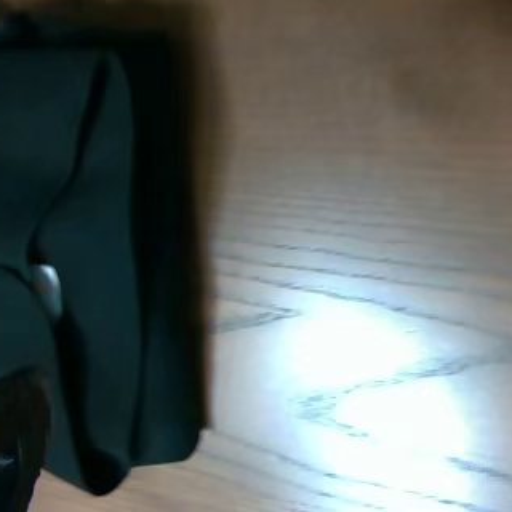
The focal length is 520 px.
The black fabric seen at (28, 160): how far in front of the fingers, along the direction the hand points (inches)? ~5.4 in.
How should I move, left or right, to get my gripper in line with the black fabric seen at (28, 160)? Left.
